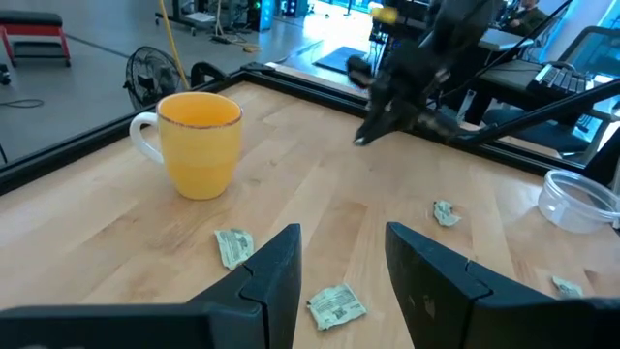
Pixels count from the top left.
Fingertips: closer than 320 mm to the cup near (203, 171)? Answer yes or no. Yes.
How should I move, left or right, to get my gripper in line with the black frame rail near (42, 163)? left
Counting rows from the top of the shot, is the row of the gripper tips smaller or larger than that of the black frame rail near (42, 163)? Larger.
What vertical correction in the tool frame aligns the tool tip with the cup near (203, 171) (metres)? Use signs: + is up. -0.052
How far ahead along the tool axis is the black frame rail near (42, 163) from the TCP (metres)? 0.234
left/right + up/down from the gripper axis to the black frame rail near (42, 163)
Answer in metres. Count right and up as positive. -0.314, -0.048
